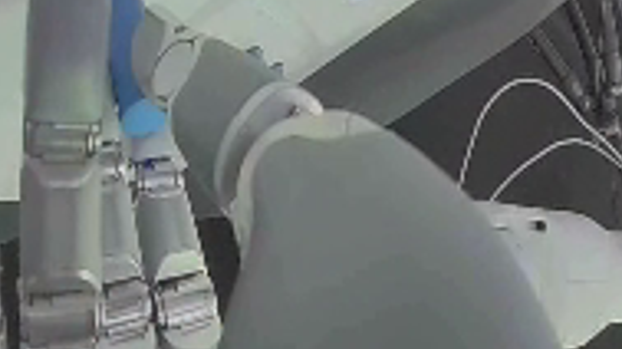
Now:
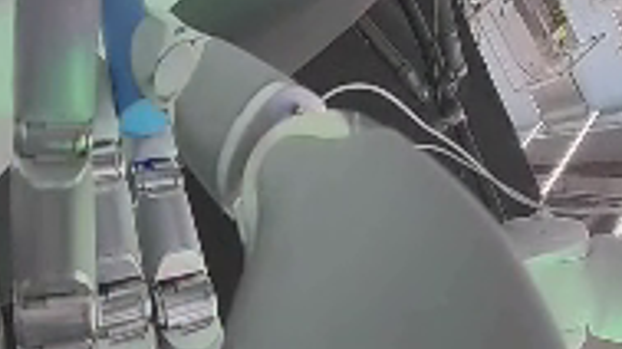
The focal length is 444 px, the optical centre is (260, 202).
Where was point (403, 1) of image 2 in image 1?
[572, 18]
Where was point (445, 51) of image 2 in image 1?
[607, 68]
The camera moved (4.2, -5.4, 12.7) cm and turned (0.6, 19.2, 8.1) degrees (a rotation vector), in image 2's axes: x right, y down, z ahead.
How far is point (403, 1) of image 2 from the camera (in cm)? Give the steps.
Match in image 1: (572, 18)
Lens distortion: too large to triangulate
Estimated depth: about 72.6 cm
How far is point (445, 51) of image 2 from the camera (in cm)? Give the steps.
Match in image 1: (607, 68)
Lens distortion: too large to triangulate
Estimated depth: about 64.4 cm
